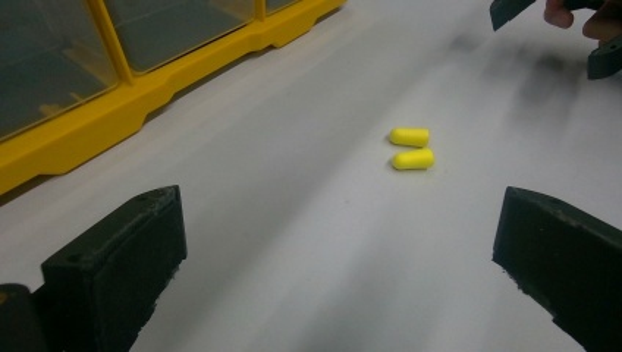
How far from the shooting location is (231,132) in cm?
21.2

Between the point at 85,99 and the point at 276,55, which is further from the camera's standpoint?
the point at 276,55

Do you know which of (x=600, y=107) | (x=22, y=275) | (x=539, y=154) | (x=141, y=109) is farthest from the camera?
(x=600, y=107)

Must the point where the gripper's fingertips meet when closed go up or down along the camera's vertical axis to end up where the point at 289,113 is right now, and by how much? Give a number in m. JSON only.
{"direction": "up", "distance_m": 0.053}

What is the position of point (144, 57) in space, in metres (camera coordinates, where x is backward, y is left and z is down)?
(-0.194, 0.102, -0.072)

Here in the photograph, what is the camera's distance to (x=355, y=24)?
32.8cm

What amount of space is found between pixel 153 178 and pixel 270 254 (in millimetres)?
84

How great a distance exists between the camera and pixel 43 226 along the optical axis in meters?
0.16

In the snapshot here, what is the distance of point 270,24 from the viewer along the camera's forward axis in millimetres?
261

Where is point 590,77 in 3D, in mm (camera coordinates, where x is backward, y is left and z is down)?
(-216, -191, -68)

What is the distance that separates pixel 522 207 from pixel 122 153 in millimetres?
203

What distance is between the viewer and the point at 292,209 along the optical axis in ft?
0.59

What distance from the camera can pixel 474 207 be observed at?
0.19 metres

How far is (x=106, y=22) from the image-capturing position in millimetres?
163

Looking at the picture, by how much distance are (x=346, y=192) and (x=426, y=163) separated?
5.5cm

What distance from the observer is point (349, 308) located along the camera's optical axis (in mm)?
148

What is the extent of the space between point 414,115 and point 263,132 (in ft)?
0.38

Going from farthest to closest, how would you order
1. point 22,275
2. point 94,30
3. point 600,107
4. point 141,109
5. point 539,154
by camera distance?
point 600,107 → point 539,154 → point 141,109 → point 94,30 → point 22,275

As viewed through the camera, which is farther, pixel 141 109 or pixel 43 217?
pixel 141 109

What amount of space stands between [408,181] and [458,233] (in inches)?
1.67

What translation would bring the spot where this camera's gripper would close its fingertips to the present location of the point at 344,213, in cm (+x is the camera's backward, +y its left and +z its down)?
(-6.8, -0.9, 1.4)

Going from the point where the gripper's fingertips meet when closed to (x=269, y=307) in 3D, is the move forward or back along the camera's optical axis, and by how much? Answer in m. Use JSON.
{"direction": "forward", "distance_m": 0.032}

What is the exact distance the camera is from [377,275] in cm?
16.0

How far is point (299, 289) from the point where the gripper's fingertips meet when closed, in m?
0.06

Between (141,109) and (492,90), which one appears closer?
(141,109)

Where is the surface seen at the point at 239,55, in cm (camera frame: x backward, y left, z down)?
(-25.2, 5.6, -9.6)
